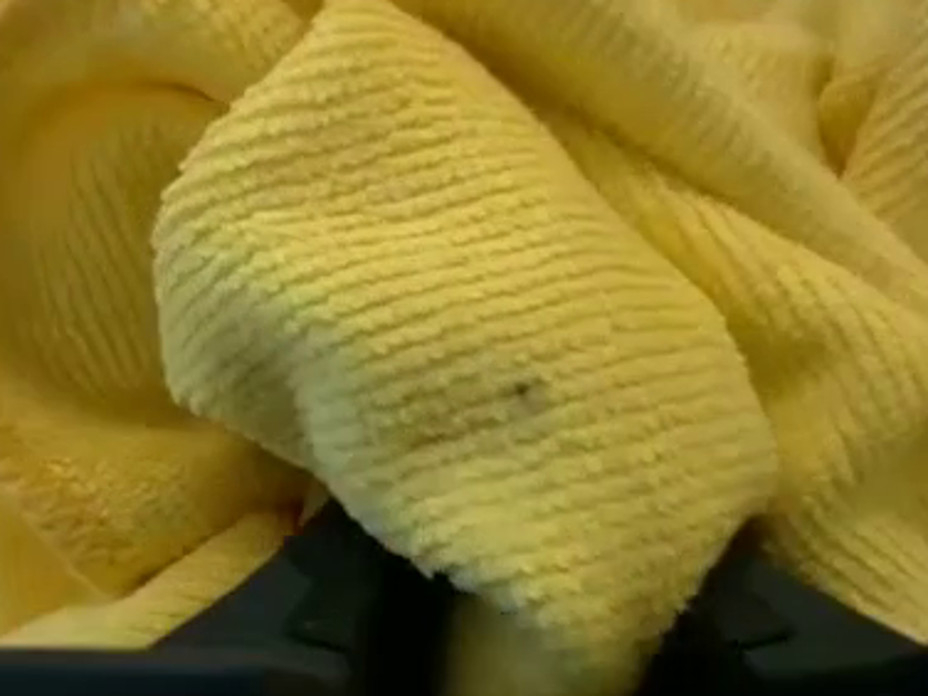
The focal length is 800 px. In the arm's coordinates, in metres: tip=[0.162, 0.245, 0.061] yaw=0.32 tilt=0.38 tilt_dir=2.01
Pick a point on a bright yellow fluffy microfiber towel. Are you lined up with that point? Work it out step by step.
Bright yellow fluffy microfiber towel: pixel (475, 220)
Going straight down, the gripper lands at: (501, 494)
Offset right in the image ≈ -0.004 m
Offset up in the image ≈ 0.030 m
Image right, in the arm's axes = (cos(yaw), sin(yaw)) = (cos(0.32), sin(0.32)) = (0.949, 0.315)
Image up, in the arm's axes = (-sin(yaw), cos(yaw)) = (-0.315, 0.949)
Move = offset right × image right + offset up × image up = -0.004 × (0.949, 0.315) + 0.030 × (-0.315, 0.949) = (-0.013, 0.027) m
New position = tip + move = (0.162, 0.245) + (-0.013, 0.027) = (0.149, 0.272) m
Length of the move = √((-0.013)² + 0.027²) = 0.030 m
Lined up (within 0.02 m)? 0.030 ≥ 0.02, so no
